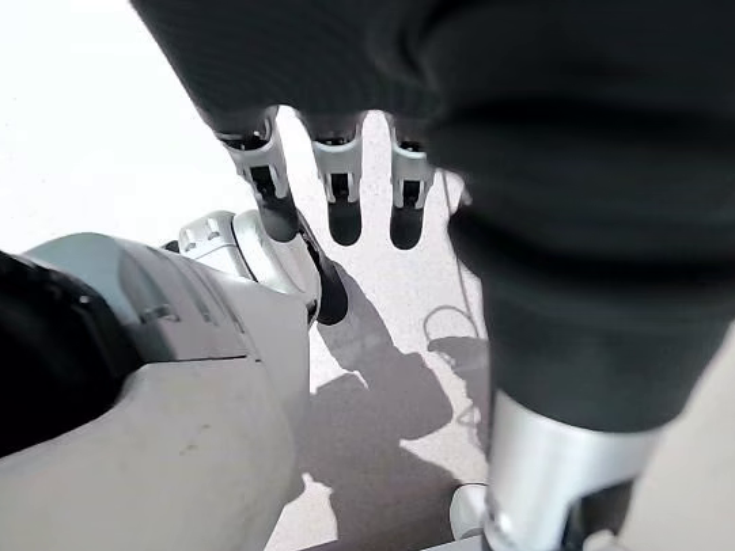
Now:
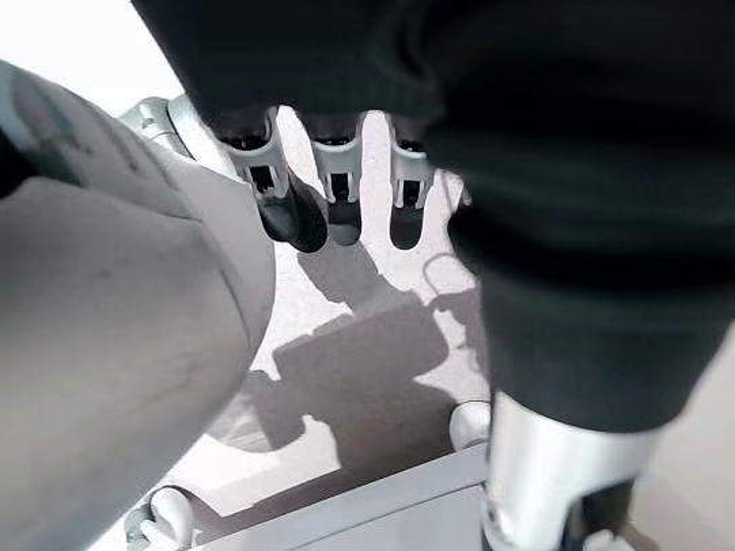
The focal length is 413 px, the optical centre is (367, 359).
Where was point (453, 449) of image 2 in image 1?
[452, 537]
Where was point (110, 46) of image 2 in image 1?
[168, 131]
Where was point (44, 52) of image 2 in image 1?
[106, 129]
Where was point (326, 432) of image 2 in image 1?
[324, 495]
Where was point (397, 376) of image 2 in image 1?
[400, 448]
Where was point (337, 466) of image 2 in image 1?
[332, 537]
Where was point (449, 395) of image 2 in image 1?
[451, 475]
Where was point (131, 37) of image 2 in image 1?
[187, 124]
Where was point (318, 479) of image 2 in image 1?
[312, 550]
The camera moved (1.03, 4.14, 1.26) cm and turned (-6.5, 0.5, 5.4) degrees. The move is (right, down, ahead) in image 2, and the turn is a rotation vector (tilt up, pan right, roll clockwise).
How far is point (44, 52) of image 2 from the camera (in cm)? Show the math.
In image 1: (106, 129)
Lens distortion: small
Corrected for the turn = (106, 129) rotated by (6.5, -0.5, -5.4) degrees = (58, 90)
Disparity in y = 90 - 52 = 38 px
Pixels from centre = 90 - 359 = -269 px
Depth = (focal length * move down - pixels from centre * move ahead) / disparity = (413 * 4.14 - (-269) * 1.26) / 38 = (1709.82 - (-338.94)) / 38 = 2048.76 / 38 = 53.9 cm
